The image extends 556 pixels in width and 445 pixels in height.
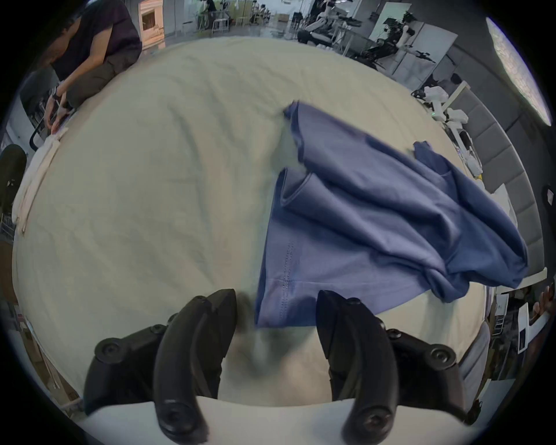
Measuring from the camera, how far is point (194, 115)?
5.91 inches

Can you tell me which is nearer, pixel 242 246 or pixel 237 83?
pixel 242 246

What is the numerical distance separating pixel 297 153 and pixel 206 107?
0.131 meters

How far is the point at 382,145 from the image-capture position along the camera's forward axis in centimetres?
17.5

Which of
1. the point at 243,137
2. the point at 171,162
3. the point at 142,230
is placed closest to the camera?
the point at 142,230

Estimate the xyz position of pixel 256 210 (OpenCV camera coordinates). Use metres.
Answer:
(-0.017, -0.010, 0.126)

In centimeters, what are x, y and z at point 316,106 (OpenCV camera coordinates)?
(5.4, -16.7, 19.3)

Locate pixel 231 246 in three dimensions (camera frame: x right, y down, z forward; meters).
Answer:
(-0.034, 0.017, 0.115)

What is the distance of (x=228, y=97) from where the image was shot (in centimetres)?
17.1

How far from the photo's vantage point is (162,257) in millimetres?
101

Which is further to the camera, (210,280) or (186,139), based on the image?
(186,139)

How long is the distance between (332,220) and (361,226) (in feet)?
0.092

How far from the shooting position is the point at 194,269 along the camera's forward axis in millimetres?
105

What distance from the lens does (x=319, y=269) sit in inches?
4.92

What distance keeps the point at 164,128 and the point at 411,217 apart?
1.020 ft

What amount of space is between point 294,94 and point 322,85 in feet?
0.306

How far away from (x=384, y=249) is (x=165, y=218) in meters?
0.193

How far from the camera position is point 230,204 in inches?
4.85

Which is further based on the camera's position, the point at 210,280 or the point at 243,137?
the point at 243,137

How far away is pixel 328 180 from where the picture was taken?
0.486ft

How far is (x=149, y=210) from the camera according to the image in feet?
0.356

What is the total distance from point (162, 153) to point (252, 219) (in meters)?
0.116

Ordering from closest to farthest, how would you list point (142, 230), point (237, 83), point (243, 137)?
point (142, 230), point (243, 137), point (237, 83)
